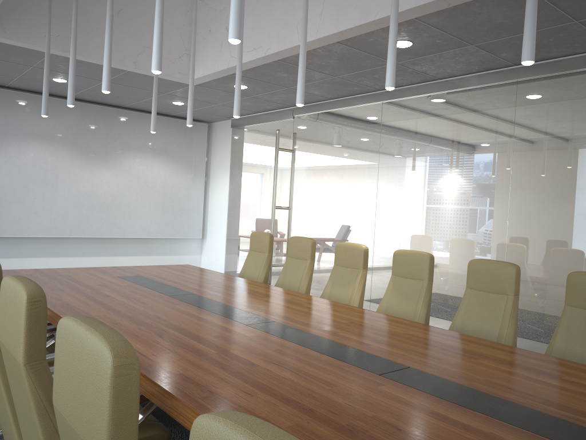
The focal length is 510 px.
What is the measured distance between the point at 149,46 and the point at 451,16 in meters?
4.20

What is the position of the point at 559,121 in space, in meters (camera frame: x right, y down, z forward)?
(2.86, -1.06, 5.44)

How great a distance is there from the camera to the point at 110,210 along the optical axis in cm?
973

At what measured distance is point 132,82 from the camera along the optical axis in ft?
25.4

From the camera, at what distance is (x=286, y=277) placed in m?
6.00

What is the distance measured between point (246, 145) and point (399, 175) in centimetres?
385

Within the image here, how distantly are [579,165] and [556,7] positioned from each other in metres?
1.82

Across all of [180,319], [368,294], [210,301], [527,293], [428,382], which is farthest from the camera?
[368,294]

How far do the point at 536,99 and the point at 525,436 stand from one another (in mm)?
4625

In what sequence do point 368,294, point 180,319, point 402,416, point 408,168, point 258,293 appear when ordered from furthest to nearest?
1. point 368,294
2. point 408,168
3. point 258,293
4. point 180,319
5. point 402,416

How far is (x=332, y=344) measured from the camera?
10.4ft

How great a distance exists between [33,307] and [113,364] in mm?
804

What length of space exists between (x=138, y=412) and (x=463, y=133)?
5.93 metres

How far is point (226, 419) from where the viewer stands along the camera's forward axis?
783mm

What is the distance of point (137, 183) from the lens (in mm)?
10032

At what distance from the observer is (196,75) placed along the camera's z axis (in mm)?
7187

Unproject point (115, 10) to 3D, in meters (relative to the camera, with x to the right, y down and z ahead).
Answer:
(-2.32, -2.74, 6.62)

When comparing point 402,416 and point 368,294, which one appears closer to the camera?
point 402,416

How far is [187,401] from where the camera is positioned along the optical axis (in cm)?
214

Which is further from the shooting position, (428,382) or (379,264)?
(379,264)

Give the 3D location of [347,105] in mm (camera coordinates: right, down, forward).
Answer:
(846, -1775, 7852)

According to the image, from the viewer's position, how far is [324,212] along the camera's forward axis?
324 inches

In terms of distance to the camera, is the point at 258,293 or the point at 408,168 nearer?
the point at 258,293
